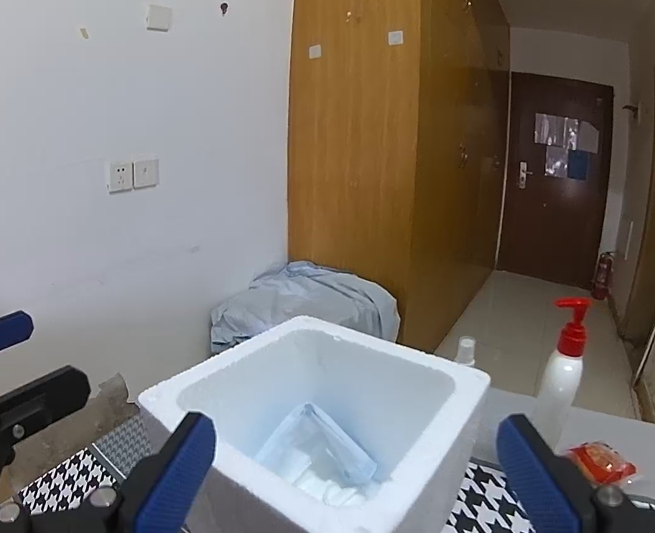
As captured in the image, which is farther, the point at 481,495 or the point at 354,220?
the point at 354,220

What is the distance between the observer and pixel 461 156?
187.3cm

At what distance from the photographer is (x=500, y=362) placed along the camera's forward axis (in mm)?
1934

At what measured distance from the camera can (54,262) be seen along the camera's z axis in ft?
2.81

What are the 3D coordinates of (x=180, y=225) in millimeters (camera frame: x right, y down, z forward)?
(-500, -147, 1226)

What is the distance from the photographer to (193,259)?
50.96 inches

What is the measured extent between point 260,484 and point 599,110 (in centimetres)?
393.4

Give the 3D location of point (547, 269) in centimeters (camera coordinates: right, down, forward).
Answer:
(215.5, -2.1, 332.3)

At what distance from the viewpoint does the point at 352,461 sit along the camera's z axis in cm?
29.6

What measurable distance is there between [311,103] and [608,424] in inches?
59.29

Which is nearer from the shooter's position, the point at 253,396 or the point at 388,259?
the point at 253,396

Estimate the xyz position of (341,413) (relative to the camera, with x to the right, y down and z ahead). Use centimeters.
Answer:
(1.1, 12.7, 31.4)

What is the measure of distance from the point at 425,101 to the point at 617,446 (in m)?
1.31

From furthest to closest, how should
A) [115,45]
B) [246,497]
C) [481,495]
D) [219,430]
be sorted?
[115,45]
[481,495]
[219,430]
[246,497]

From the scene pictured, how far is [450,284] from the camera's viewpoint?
207.7 centimetres

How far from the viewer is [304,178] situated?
1615 millimetres

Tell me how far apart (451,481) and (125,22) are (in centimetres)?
130.9

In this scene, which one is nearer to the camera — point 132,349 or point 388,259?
point 132,349

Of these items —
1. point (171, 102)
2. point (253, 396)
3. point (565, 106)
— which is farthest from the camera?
point (565, 106)

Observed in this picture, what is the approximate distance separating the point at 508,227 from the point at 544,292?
776 millimetres

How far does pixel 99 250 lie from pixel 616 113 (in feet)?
12.96

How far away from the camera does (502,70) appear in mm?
2731

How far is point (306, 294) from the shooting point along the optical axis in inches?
57.00
